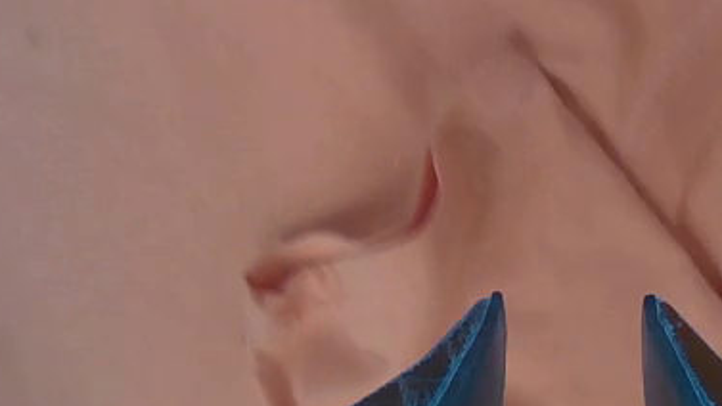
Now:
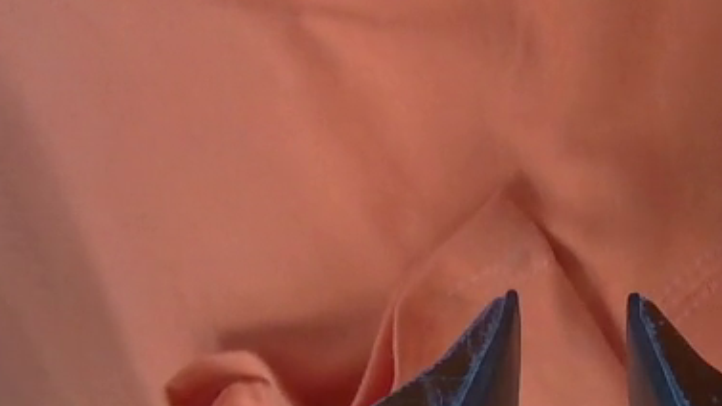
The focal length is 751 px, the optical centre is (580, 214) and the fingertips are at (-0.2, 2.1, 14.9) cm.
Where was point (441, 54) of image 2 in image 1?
out of view
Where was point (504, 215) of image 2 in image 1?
[507, 62]
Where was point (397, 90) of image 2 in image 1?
out of view
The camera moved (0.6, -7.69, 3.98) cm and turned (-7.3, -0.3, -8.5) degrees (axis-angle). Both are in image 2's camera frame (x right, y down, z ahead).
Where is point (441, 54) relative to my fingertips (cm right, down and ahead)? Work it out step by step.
In image 1: out of view, so can't triangulate
Estimated depth ≈ 17.0 cm
Right of the camera = (x - centre x) × depth / focal length = (441 - 580) × 17.0 / 751 = -3.1 cm
Down from the camera = (y - centre y) × depth / focal length = (54 - 214) × 17.0 / 751 = -3.6 cm
Offset = (right, down, depth) - fingertips = (-3.1, -3.6, 17.0) - (-0.2, 2.1, 14.9) = (-2.9, -5.7, 2.1) cm
Between the fingers? no
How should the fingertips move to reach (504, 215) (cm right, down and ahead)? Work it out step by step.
In image 1: (507, 62)
Lens distortion: small
Without the rotation = (507, 62) rotated by (7.3, 0.3, 8.5) degrees = (540, -50)
Shift in y = -50 - 215 = -265 px
Pixels from centre = -50 - 214 = -264 px
Depth = (focal length × move down - pixels from centre × move ahead) / shift = (751 × (-7.69) - (-264) × 3.98) / (-265) = (-5775.19 - (-1050.72)) / (-265) = -4724.47 / (-265) = 17.8 cm
Right of the camera = (x - centre x) × depth / focal length = (504 - 580) × 17.8 / 751 = -1.8 cm
Down from the camera = (y - centre y) × depth / focal length = (215 - 214) × 17.8 / 751 = 0.0 cm
Offset = (right, down, depth) - fingertips = (-1.8, 0.0, 17.8) - (-0.2, 2.1, 14.9) = (-1.6, -2.1, 2.9) cm
Between the fingers? no
